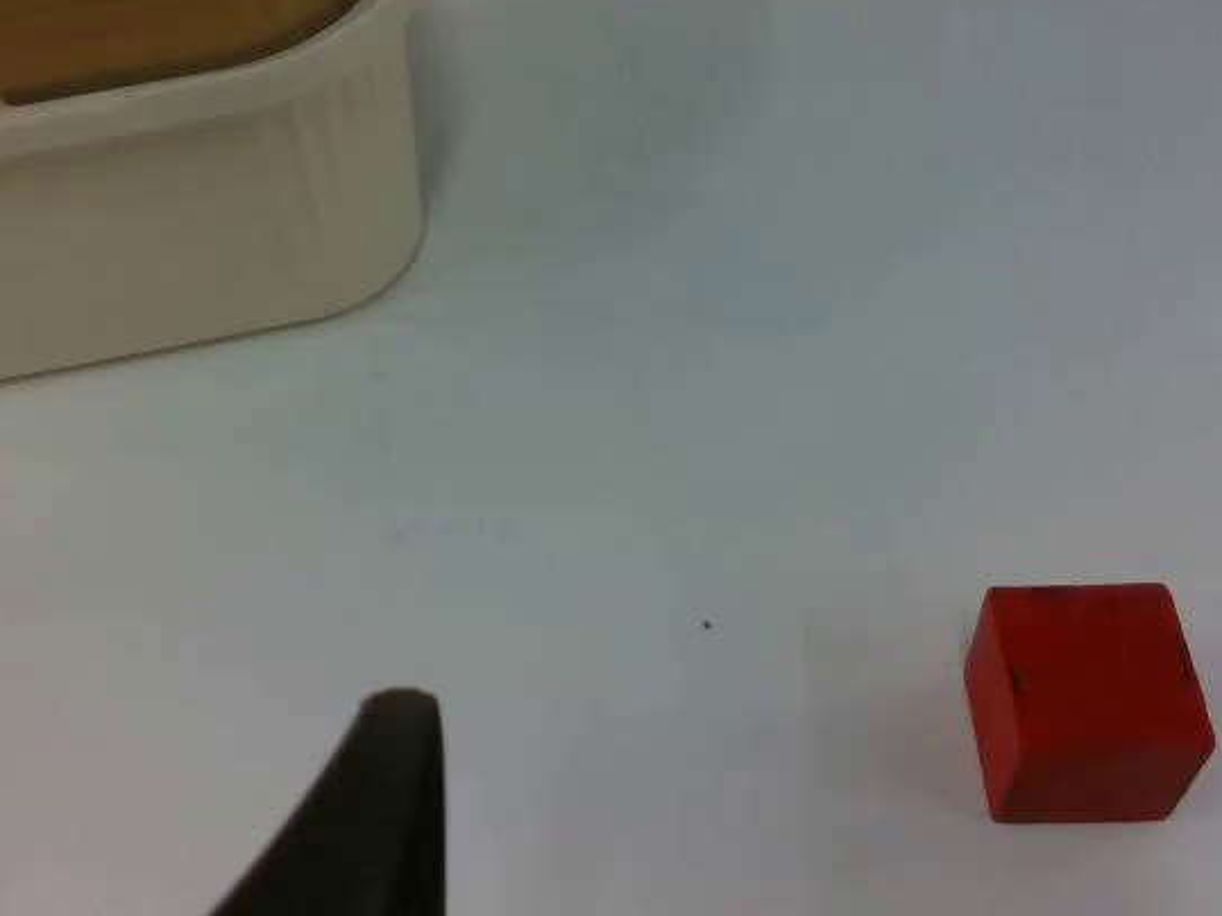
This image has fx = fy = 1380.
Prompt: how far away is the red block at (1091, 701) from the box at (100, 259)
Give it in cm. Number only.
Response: 35.4

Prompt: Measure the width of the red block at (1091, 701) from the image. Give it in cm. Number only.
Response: 6.5

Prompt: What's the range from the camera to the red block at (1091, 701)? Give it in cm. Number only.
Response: 36.7

